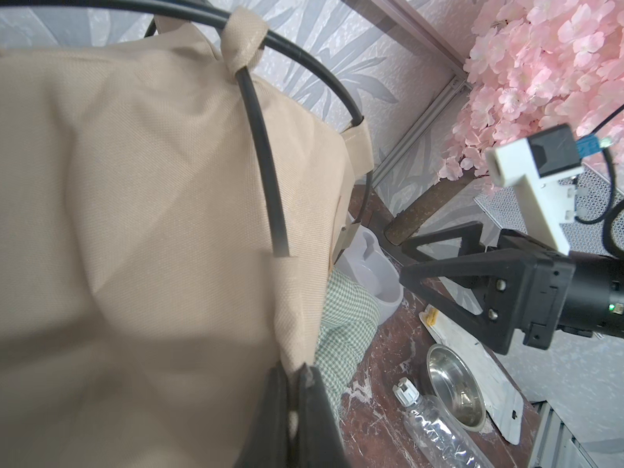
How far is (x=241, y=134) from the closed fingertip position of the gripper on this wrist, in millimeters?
90

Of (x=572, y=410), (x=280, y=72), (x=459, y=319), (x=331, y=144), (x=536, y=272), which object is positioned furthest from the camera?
(x=572, y=410)

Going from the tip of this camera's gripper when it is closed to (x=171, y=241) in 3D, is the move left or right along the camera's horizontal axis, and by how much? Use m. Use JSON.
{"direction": "left", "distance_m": 0.045}

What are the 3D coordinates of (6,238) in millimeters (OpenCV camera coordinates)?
(-102, 2, 80)

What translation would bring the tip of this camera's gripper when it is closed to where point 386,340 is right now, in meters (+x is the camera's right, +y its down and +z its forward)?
(0.151, 0.146, 0.436)

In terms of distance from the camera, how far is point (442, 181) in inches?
25.13

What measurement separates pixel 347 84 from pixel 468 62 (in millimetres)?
225

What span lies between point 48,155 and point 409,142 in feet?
2.981

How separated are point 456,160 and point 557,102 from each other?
0.546ft

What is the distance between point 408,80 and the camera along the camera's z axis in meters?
0.681

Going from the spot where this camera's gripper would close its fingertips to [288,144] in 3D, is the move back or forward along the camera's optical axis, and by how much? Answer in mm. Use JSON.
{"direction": "forward", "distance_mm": 27}

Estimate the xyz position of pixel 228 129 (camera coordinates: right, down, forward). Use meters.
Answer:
(-0.034, -0.039, 0.103)

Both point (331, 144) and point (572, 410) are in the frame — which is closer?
point (331, 144)

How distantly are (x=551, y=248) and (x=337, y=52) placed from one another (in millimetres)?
476

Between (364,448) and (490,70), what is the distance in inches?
23.14

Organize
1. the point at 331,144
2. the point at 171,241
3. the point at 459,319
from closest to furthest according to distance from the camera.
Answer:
the point at 171,241, the point at 331,144, the point at 459,319

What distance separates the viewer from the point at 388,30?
1.763ft

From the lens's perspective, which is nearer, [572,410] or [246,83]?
[246,83]

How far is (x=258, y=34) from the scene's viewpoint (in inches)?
4.06

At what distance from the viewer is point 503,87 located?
17.72 inches

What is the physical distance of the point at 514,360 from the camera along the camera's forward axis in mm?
747

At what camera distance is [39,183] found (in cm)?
8.5

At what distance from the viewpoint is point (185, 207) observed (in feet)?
0.312

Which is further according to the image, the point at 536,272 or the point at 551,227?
the point at 551,227

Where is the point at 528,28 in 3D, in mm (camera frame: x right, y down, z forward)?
(304, -273, 394)

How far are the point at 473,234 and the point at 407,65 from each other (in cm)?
52.8

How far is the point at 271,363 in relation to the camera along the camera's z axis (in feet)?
0.306
